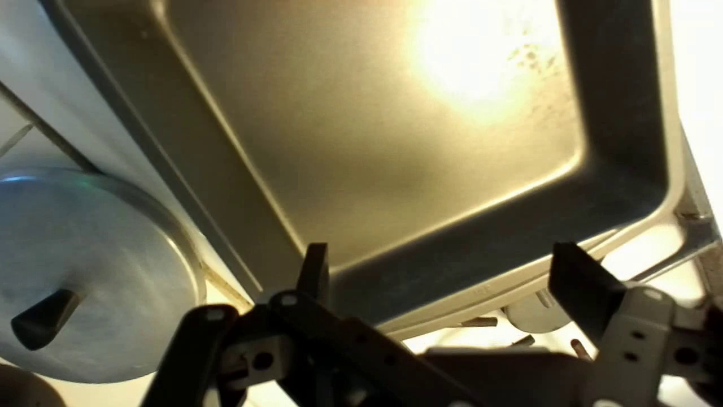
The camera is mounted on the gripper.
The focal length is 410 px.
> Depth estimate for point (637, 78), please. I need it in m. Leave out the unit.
0.190
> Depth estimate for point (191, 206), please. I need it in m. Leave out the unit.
0.193
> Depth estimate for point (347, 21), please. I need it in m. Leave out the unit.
0.210
